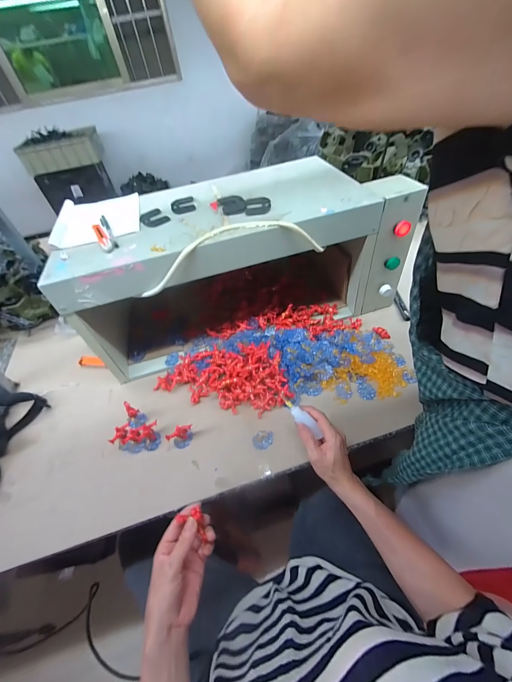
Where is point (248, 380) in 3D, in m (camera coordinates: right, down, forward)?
(-0.015, 0.081, 0.571)

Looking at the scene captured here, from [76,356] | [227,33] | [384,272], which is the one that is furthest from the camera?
[76,356]

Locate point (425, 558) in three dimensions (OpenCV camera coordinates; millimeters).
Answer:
(226, 291, 376)

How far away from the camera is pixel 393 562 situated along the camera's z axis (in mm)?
389

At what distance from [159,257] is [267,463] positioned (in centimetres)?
39.0

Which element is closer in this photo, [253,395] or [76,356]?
[253,395]

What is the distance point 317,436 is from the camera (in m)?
0.45

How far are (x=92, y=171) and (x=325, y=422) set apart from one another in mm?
2489

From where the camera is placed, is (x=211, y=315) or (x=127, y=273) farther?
(x=211, y=315)

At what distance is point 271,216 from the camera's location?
50.6 cm

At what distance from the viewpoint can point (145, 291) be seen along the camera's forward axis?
49.6cm

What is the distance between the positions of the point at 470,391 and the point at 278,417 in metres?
0.31

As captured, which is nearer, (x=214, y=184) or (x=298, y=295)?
(x=214, y=184)

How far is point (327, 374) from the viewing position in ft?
1.88

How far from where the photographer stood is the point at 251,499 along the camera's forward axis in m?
0.97

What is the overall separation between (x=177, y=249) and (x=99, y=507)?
0.47m

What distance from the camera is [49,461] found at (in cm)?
53.2

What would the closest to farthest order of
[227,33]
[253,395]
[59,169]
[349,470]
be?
[227,33], [349,470], [253,395], [59,169]

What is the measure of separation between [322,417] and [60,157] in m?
2.50

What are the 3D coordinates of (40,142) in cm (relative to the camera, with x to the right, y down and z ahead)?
(-145.2, -133.4, 189.6)

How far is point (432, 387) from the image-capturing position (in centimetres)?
37.2

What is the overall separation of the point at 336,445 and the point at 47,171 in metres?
2.54

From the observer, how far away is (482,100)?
0.489 ft
